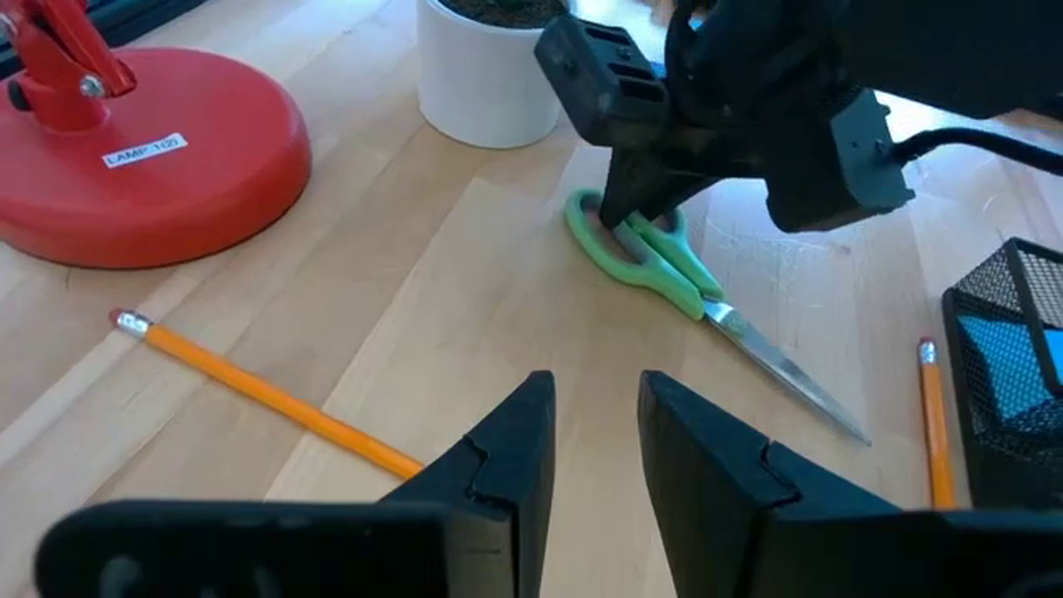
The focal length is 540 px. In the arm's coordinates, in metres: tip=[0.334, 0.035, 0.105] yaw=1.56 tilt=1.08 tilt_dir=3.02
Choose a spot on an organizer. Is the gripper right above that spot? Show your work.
Organizer: pixel (1014, 366)
Going straight down, the gripper lands at: (499, 561)
Gap right in the image ≈ 0.238 m
Gap up in the image ≈ 0.089 m
Image right, in the arm's axes = (cos(yaw), sin(yaw)) = (cos(1.56), sin(1.56)) = (0.011, 1.000)
Image up, in the arm's axes = (-sin(yaw), cos(yaw)) = (-1.000, 0.011)
Move = gap right · image right + gap up · image up = 0.238 · (0.011, 1.000) + 0.089 · (-1.000, 0.011) = (-0.086, 0.239) m
New position = tip + move = (0.334, 0.035) + (-0.086, 0.239) = (0.248, 0.274) m
Distance to move = √((-0.086)² + 0.239²) = 0.254 m
Lined up (within 0.02 m)? 0.254 ≥ 0.02, so no
